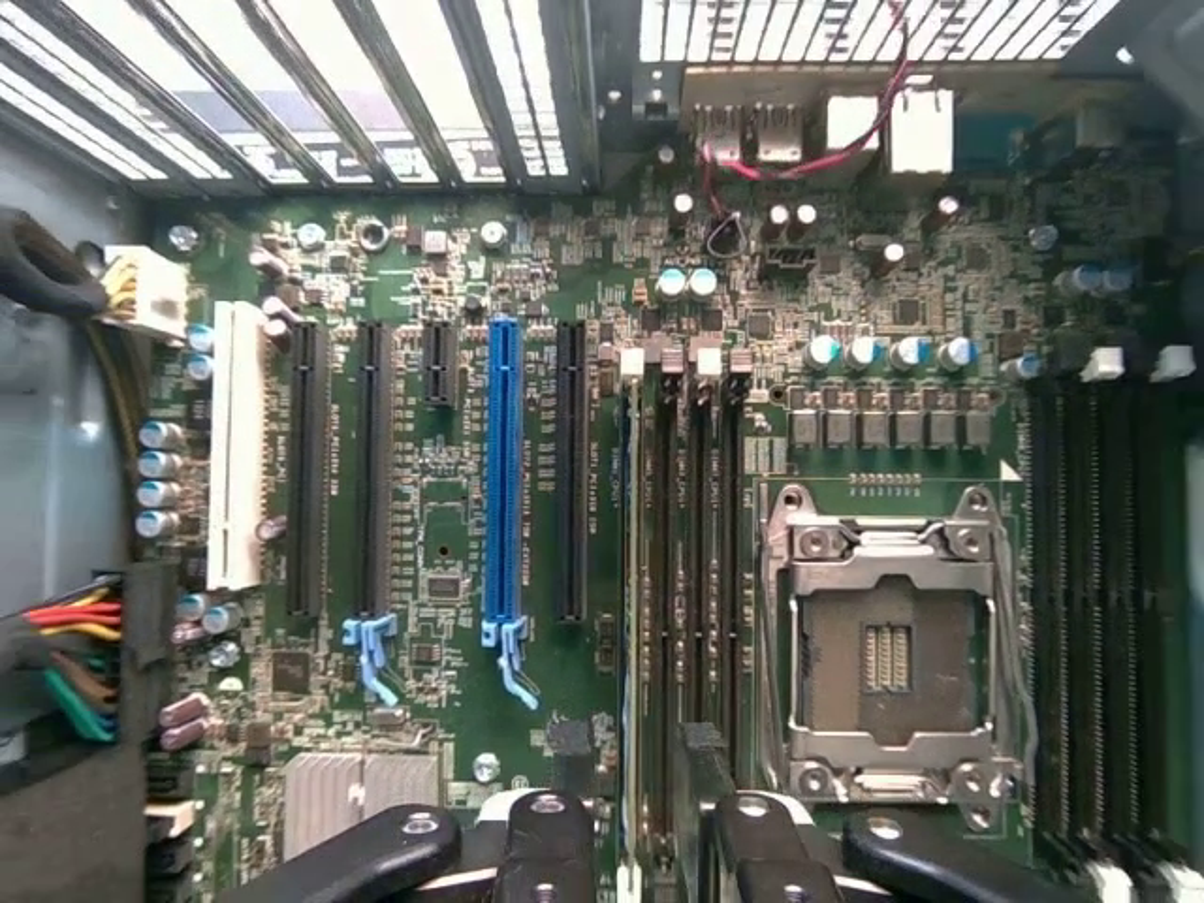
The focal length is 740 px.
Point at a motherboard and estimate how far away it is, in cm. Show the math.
Position in the image: (550, 484)
Edges: (146, 541), (1172, 508)
Span in the image = √((1172 − 146)² + (541 − 508)²) = 1027 px
True span ≈ 32.0 cm
Depth = focal length × true span ÷ span in the image = 740 × 32.0 ÷ 1027 = 23.1 cm
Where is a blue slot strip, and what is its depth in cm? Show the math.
Position in the image: (503, 625)
Edges: (495, 319), (510, 693)
Span in the image = √((510 − 495)² + (693 − 319)²) = 374 px
True span ≈ 11.0 cm
Depth = focal length × true span ÷ span in the image = 740 × 11.0 ÷ 374 = 21.8 cm
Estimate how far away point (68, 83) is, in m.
0.173
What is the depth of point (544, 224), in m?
0.235
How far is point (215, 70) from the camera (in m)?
0.168
